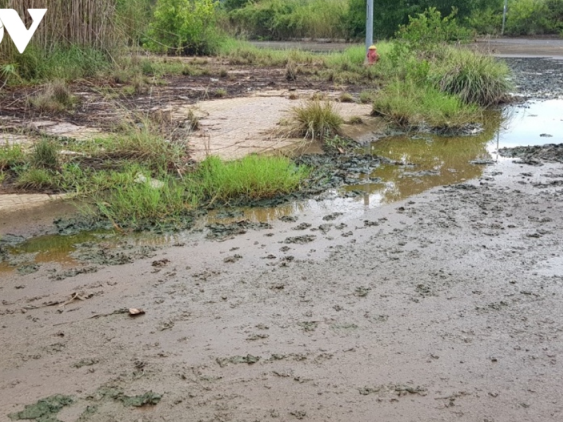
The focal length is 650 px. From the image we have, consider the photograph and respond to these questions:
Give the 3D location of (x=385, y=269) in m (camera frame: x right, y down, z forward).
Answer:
(0.61, 0.34, 3.83)

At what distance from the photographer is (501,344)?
2.92m

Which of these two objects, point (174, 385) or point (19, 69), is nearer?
point (174, 385)

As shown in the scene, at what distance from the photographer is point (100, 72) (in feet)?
36.6

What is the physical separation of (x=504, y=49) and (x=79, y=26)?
15.4 metres

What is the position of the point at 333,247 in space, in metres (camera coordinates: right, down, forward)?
(0.34, 0.23, 4.21)

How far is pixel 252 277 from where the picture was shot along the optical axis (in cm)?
373

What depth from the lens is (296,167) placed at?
587cm

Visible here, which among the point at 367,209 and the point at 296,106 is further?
the point at 296,106

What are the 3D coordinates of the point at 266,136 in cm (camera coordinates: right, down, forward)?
(-17, -81, 706)

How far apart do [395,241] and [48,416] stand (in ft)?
8.38

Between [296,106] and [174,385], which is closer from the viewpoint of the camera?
[174,385]

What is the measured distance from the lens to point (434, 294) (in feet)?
11.4

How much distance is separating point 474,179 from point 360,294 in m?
2.87

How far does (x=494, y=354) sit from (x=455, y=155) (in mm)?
4331

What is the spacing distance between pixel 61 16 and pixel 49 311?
877cm

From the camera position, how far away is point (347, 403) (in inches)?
98.1

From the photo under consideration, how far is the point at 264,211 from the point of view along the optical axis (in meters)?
4.99

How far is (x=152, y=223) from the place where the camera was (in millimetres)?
4635

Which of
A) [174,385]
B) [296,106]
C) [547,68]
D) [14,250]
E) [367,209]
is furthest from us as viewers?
[547,68]

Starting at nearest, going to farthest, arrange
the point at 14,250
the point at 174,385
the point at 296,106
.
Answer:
1. the point at 174,385
2. the point at 14,250
3. the point at 296,106

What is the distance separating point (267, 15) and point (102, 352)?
2979 centimetres

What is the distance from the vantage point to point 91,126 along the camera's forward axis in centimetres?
726
